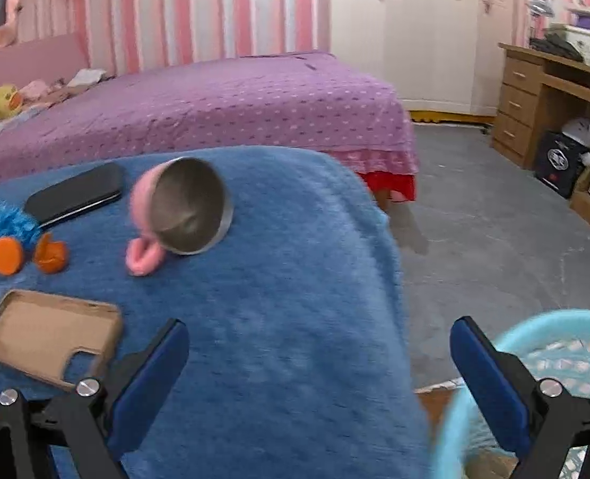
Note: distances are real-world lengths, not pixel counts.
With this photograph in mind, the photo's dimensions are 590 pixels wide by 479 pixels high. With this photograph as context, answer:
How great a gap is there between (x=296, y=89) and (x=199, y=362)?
0.904 meters

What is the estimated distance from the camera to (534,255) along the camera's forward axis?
0.970 meters

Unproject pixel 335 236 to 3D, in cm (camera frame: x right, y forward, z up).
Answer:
(3.5, 28.1, 0.2)

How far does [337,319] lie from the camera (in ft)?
0.663

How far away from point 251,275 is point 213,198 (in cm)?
8.6

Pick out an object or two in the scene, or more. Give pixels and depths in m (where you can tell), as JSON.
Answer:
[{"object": "cap", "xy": [7, 256]}, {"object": "wooden desk", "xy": [577, 105], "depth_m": 1.245}]

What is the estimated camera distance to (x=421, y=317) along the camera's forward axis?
812 mm

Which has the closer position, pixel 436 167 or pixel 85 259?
pixel 85 259

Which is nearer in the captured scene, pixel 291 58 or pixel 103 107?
pixel 103 107

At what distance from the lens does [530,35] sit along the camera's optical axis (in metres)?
1.550

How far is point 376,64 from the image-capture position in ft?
6.707

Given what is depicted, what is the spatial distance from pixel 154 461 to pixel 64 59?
3095mm

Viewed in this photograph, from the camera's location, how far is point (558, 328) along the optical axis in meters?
0.179

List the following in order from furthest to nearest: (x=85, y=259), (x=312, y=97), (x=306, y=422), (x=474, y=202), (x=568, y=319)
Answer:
(x=474, y=202) > (x=312, y=97) > (x=85, y=259) > (x=568, y=319) > (x=306, y=422)

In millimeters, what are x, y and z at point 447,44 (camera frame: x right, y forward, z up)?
(1126, 1939, 1462)

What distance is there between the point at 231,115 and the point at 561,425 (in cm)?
96.3

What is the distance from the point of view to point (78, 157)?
89.7 centimetres

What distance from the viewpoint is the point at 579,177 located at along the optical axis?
3.989ft
